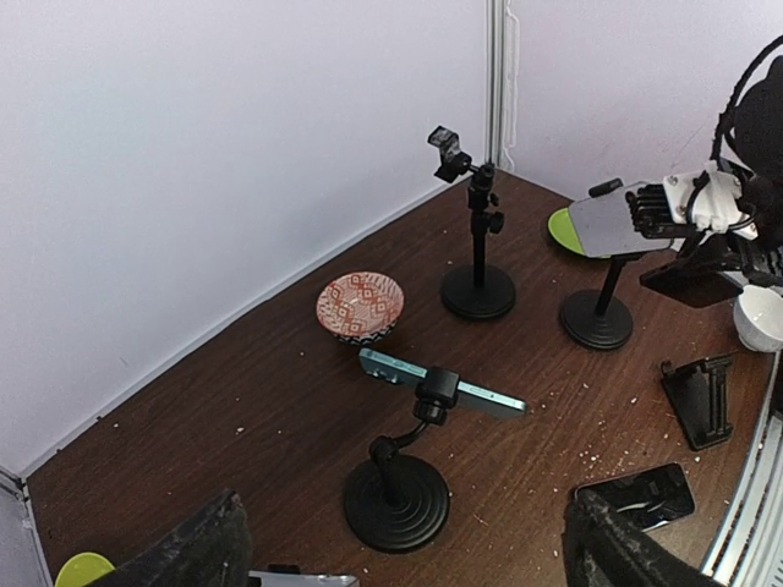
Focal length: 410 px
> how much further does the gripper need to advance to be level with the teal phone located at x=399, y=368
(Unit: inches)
8.3 in
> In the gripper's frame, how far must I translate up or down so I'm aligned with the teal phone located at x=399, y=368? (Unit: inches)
3.6 in down
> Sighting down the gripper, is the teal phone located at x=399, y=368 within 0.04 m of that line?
no
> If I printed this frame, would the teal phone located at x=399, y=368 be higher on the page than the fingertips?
yes
